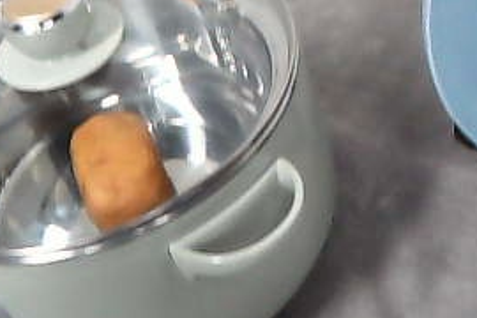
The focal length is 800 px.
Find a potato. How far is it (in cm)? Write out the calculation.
Position in the image: (115, 170)
Opposite edges: (78, 183), (158, 150)
Apparent size = √((158 − 78)² + (183 − 150)²) = 87 px
Physical size ≈ 4.9 cm
Depth = focal length × physical size / apparent size = 800 × 4.9 / 87 = 45.1 cm
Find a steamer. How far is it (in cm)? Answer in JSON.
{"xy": [112, 249], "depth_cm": 35.9}
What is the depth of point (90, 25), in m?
0.409
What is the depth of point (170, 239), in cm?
36.6
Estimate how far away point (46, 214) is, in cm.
51.3
